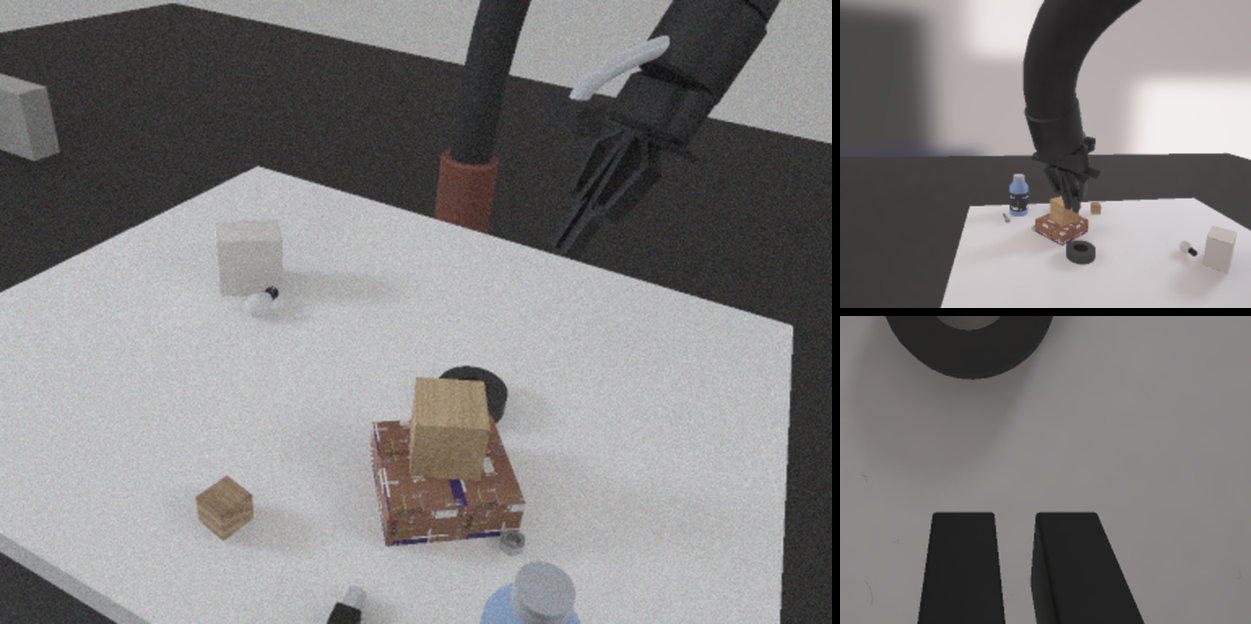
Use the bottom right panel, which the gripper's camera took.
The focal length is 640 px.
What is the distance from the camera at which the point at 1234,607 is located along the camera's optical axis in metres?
0.248

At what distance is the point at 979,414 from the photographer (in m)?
0.241

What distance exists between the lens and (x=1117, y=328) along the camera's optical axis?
242mm

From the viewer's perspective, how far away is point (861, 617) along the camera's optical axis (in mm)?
242

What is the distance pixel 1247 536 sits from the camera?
0.812 ft

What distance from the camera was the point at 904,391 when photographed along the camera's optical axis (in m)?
0.239

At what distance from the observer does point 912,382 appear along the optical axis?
0.239 meters

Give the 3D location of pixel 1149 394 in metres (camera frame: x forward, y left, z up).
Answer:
(0.243, -0.038, 0.029)

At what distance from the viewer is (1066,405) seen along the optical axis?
242 mm

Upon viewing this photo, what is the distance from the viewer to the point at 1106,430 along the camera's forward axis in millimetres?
243

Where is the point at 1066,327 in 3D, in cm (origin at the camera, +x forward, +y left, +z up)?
(24.1, -0.8, 5.4)
